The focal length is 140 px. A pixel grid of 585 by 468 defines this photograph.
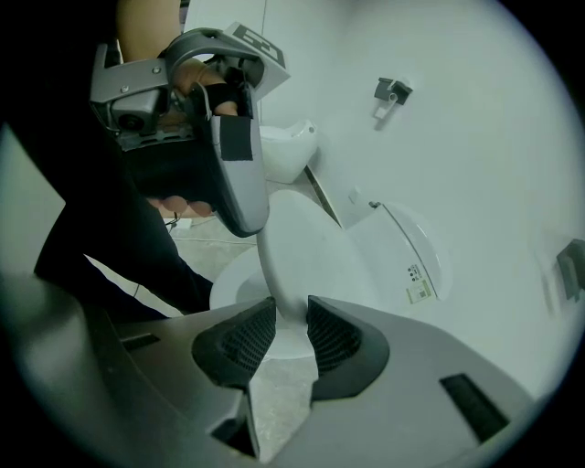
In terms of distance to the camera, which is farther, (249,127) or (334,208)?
(334,208)

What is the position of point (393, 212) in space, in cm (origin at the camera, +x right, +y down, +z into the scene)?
(33.8, -6.2, 39.7)

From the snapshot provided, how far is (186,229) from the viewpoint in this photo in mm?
775

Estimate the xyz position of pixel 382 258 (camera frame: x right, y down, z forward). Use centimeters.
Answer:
(31.0, 9.3, 41.8)

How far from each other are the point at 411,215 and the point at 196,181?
1.749 ft

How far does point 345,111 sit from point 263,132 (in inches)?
27.98

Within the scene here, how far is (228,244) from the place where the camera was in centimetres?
82.7

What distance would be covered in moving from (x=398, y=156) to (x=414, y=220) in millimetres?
484

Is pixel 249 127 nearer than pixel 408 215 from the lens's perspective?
Yes

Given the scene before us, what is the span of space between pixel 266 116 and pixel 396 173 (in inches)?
57.69

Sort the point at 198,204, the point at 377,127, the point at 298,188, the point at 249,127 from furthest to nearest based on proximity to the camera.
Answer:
the point at 298,188 > the point at 377,127 > the point at 198,204 > the point at 249,127

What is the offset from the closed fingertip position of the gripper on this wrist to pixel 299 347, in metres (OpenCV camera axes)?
(0.024, 0.211, 0.150)

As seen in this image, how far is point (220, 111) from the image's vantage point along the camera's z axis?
6.4 centimetres

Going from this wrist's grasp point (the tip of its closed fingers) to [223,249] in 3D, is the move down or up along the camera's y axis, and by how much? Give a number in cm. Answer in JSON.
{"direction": "down", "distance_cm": 5.9}

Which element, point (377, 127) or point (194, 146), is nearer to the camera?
point (194, 146)

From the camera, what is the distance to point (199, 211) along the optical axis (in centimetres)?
10.0

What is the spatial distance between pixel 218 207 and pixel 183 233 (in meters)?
0.92

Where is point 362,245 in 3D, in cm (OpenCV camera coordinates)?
(26.7, 5.4, 48.8)

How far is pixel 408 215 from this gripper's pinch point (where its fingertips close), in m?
0.47

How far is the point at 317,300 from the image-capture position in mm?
99

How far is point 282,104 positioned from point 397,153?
4.286 ft

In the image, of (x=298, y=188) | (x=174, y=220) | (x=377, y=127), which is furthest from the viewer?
(x=298, y=188)

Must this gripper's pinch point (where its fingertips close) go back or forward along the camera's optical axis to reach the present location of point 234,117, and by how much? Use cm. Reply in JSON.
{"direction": "back", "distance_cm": 4.2}

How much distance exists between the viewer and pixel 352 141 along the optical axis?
886 mm

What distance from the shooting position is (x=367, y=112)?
0.70 metres

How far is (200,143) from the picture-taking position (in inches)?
3.29

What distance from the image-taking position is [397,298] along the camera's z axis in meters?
0.35
